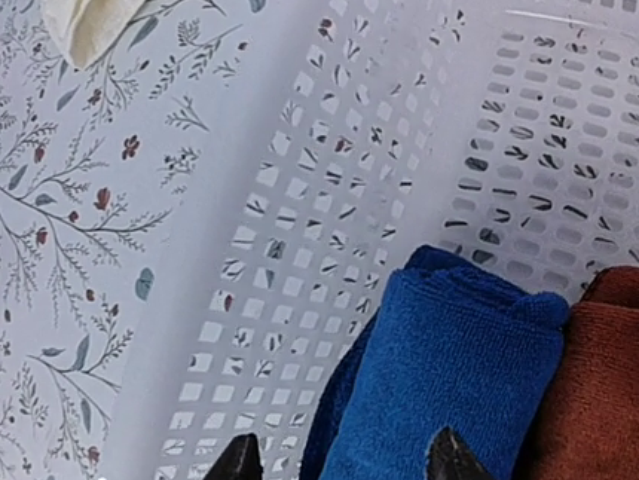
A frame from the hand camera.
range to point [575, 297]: 18.5 cm
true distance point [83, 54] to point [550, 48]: 34.3 cm
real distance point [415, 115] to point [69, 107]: 29.5 cm
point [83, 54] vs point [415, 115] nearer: point [415, 115]
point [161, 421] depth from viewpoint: 14.6 cm
